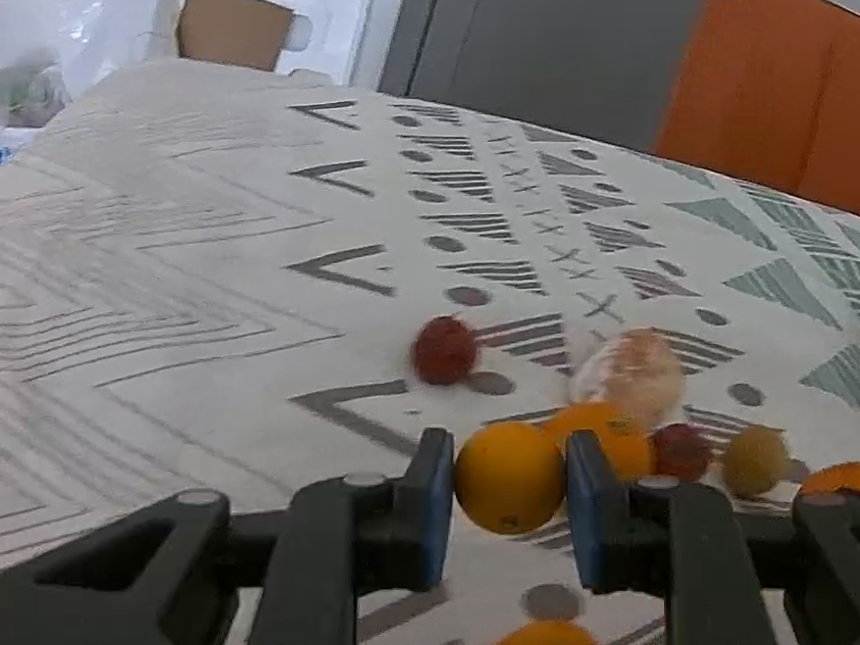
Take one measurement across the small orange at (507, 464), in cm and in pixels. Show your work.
Actual size: about 2.1 cm
Opposite edges: (503, 422), (515, 534)
Size in pixels = sqrt((515 - 503)^2 + (534 - 422)^2) = 113 px
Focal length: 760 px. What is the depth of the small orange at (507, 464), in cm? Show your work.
Distance = focal length * actual size / size in pixels = 760 * 2.1 / 113 = 14.1 cm
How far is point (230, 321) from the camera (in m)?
0.259
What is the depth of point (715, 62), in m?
0.746
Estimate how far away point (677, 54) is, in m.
1.768
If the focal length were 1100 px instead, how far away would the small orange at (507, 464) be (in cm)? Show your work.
Distance = focal length * actual size / size in pixels = 1100 * 2.1 / 113 = 20.4 cm
